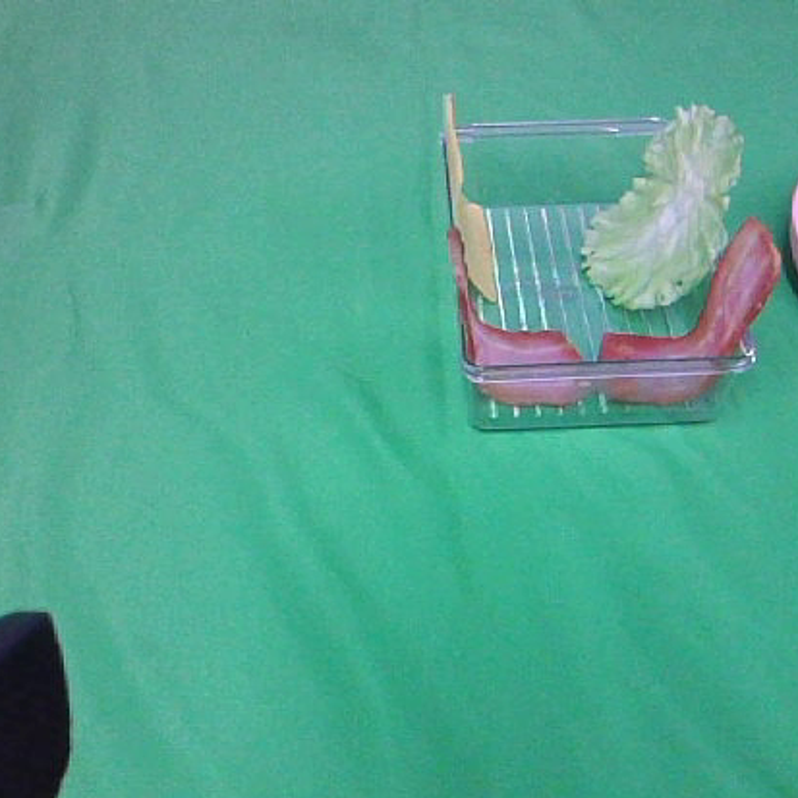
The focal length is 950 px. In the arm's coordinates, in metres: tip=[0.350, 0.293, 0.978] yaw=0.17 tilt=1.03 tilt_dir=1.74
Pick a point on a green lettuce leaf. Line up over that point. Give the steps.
Green lettuce leaf: at (655, 242)
Where the gripper would land: below the image
Gap right in the image ≈ 0.114 m
Gap up in the image ≈ 0.334 m
Image right, in the arm's axes = (cos(yaw), sin(yaw)) = (cos(0.17), sin(0.17)) = (0.986, 0.169)
Image up, in the arm's axes = (-sin(yaw), cos(yaw)) = (-0.169, 0.986)
Move = gap right × image right + gap up × image up = 0.114 × (0.986, 0.169) + 0.334 × (-0.169, 0.986) = (0.056, 0.349) m
Goal = tip + move = (0.350, 0.293) + (0.056, 0.349) = (0.406, 0.642) m
Distance to move = √(0.056² + 0.349²) = 0.353 m
Already lined up (within 0.02 m)? 0.353 ≥ 0.02, so no
